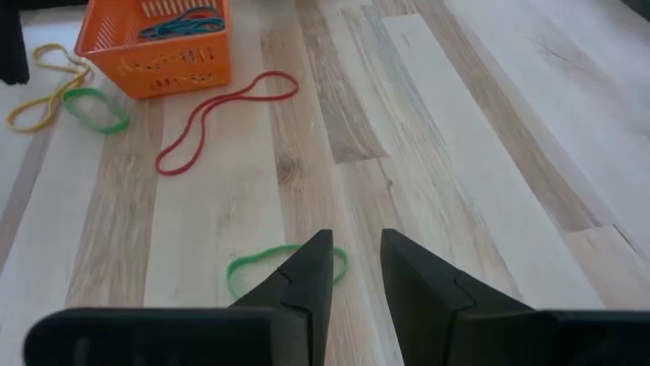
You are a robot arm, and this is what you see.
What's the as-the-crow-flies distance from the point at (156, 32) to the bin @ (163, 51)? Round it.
about 10 cm
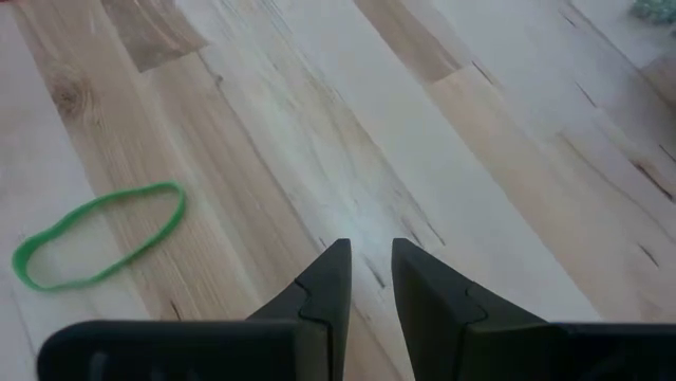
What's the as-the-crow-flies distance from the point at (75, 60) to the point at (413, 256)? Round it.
about 21 cm
